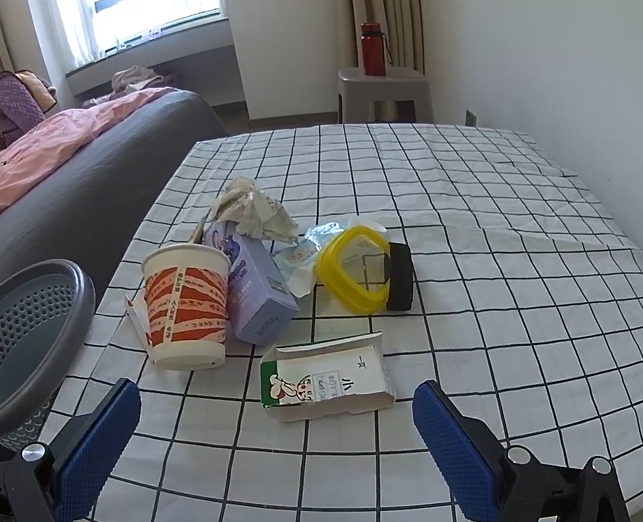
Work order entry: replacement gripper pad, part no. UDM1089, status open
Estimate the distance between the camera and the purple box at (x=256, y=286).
25.1 cm
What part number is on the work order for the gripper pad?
The part number is UDM1089.
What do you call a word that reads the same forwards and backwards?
It's called a palindrome.
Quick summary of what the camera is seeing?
A two-jawed gripper is facing a small pile of used packaging and other items on a grid-patterned tablecloth, with a bed and a stool in the background.
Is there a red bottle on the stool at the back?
Yes, there is.
